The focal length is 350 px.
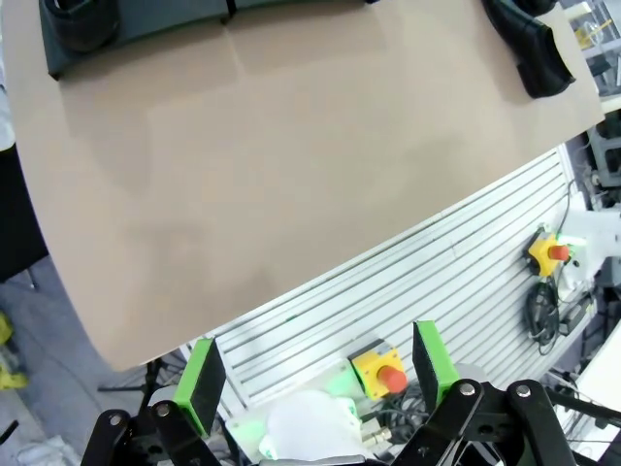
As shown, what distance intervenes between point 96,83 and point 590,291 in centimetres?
125.4

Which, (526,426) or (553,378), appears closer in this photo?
(526,426)

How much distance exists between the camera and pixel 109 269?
0.356 m

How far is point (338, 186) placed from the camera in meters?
0.440

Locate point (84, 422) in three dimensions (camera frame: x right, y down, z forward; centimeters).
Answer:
(-93.1, 75.2, 108.1)

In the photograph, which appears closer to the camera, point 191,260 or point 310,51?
point 191,260

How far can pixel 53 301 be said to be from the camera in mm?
1058

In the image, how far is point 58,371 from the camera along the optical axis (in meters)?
1.057

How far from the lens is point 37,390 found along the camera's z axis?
102.1 centimetres

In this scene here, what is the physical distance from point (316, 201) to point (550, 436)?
37.8 cm

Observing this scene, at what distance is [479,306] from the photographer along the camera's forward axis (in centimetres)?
69.7

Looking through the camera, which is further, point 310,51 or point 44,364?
point 44,364

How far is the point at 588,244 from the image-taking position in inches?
26.77

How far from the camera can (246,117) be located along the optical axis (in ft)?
1.316

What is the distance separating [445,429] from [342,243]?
1.193 feet

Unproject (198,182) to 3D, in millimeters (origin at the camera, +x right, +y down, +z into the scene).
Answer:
(-132, -64, 386)

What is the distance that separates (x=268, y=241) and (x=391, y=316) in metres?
0.323

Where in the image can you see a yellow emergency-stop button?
(380, 369)
